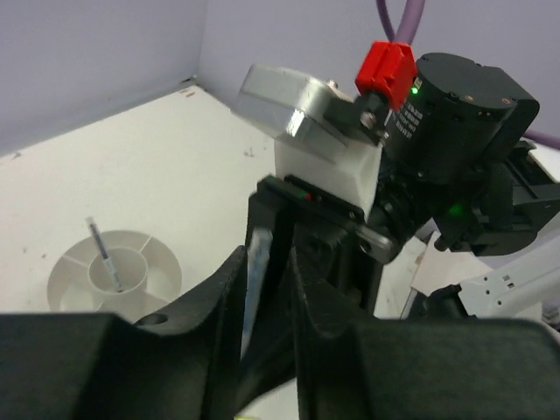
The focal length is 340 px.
The white organiser @ (157,267) and pixel (207,227) sit about 164 mm from each other.
The white organiser @ (157,267) appears at a camera distance of 456 mm.
Going straight from pixel (526,257) to pixel (126,69) covers 795 mm.
The range from the camera to pixel (126,69) is 723 mm.
The distance between the camera and pixel (405,63) comes out to 123 mm.
Measured from the camera, pixel (207,227) is 610 mm away.
Seen from the camera, pixel (484,262) lies further off than pixel (302,289) by about 659 mm.
Pixel (341,248) is at a depth of 149 mm.
